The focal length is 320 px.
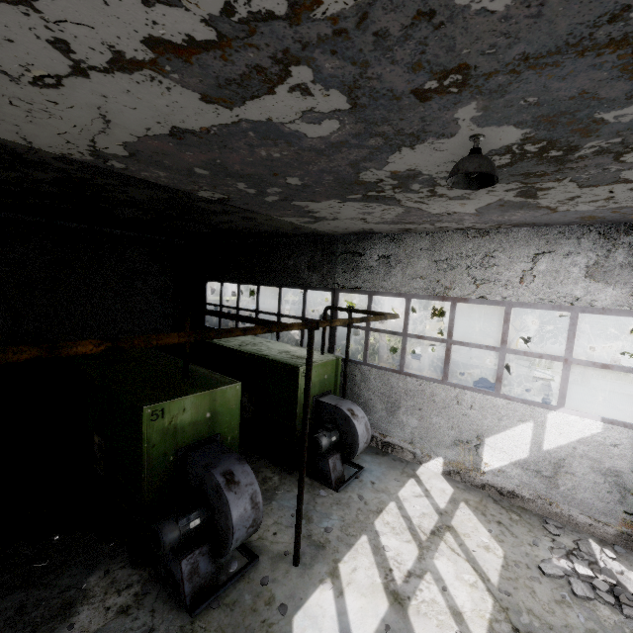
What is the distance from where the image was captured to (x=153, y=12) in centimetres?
208

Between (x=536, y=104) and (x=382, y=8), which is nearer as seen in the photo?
(x=382, y=8)

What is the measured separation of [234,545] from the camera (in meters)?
5.22

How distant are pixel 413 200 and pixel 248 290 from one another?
2314cm

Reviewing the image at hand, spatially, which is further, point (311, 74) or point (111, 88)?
point (111, 88)

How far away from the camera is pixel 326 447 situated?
809cm

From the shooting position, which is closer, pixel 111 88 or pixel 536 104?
pixel 536 104

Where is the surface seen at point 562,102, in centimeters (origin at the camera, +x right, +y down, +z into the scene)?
(212, -185, 273)

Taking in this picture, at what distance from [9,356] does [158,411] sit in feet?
10.9

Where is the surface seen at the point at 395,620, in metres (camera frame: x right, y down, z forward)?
(1.25, 4.82, 5.01)

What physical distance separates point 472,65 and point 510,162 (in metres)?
2.12

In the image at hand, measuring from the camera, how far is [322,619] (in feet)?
16.3

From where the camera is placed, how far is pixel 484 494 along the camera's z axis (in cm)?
835

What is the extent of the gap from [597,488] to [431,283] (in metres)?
5.97

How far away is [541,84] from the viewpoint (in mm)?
2525

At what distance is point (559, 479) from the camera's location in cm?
746

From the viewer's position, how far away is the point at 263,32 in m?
2.18

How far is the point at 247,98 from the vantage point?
118 inches

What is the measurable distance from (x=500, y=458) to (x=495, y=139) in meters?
7.85

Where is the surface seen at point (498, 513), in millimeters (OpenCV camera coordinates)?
(4401, 4759, 7633)

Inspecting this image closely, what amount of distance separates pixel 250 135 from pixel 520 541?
9.22 m

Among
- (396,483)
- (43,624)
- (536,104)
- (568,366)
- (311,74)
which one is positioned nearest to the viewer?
(311,74)

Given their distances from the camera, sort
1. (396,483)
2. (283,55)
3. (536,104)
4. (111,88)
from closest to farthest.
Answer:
1. (283,55)
2. (536,104)
3. (111,88)
4. (396,483)
